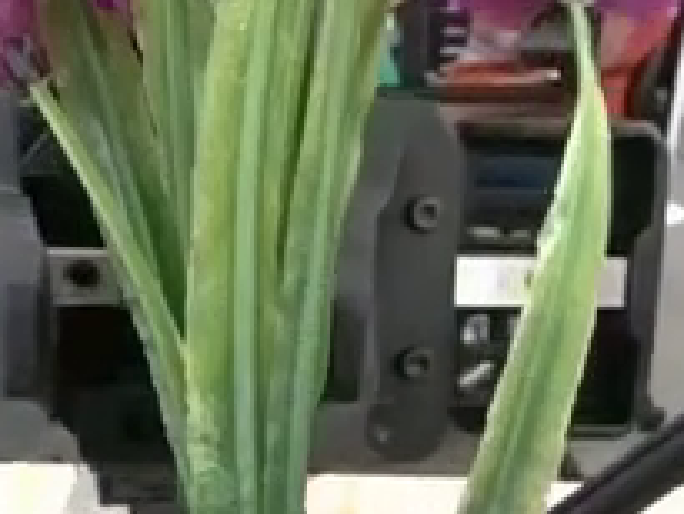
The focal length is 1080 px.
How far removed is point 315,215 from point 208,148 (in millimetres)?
11

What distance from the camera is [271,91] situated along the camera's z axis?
91mm

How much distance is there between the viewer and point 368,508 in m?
0.694

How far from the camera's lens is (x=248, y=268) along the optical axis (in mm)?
90

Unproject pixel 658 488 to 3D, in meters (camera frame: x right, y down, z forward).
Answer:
(0.149, 0.113, 0.547)

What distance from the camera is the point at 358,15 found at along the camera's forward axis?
97 millimetres

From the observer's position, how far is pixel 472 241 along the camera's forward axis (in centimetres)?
18.1

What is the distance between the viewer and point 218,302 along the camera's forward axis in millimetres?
90

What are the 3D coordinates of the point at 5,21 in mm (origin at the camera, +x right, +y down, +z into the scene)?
(-31, -22, 99)

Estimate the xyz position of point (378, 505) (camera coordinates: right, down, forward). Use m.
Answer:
(0.022, 0.160, 0.701)

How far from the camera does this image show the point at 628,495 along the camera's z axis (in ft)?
1.818

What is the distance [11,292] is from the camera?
0.157m

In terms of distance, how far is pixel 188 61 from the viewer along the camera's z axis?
0.095 m
